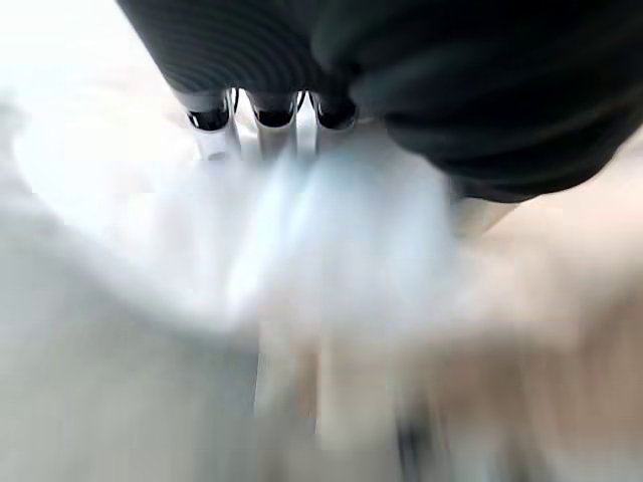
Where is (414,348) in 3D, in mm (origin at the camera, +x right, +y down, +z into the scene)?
(36, 38, 131)

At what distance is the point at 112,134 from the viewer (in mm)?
169

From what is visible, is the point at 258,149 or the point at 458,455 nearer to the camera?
the point at 458,455

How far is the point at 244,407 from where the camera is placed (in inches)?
5.06

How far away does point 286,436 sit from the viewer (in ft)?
0.404

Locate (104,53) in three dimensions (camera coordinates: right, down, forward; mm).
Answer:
(-139, -128, 196)

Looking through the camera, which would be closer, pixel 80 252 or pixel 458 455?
pixel 458 455

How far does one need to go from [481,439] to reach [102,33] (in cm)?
30.6

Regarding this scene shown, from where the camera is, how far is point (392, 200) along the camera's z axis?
0.470ft

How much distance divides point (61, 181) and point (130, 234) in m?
0.051

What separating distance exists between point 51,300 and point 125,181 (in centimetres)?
6.6

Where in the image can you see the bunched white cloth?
(302, 230)

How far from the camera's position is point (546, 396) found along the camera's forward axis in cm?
12.3

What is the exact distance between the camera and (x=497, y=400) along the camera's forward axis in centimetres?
12.3

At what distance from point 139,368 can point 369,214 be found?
0.121 metres

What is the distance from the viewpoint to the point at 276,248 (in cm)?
14.1

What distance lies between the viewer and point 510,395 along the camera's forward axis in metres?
0.124
